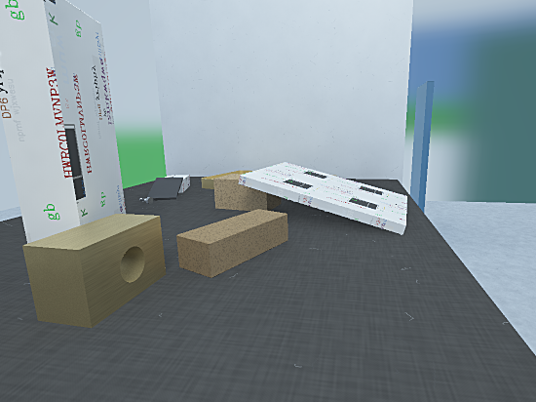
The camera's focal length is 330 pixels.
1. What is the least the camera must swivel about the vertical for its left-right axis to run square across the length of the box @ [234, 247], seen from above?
39°
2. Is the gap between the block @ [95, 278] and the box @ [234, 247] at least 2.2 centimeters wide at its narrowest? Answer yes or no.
No
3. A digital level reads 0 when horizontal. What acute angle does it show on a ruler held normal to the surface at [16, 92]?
0°
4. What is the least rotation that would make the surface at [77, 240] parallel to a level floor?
0°
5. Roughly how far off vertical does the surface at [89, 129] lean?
0°
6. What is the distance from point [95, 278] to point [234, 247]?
11.3 centimeters
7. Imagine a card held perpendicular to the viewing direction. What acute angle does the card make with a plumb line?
12°
